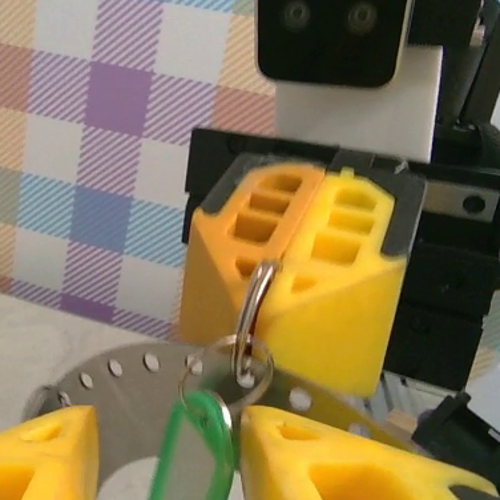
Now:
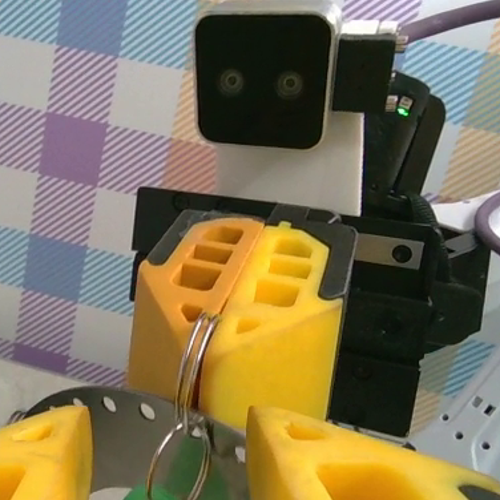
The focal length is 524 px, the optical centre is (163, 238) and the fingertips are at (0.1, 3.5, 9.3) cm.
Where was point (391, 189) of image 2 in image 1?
[457, 119]
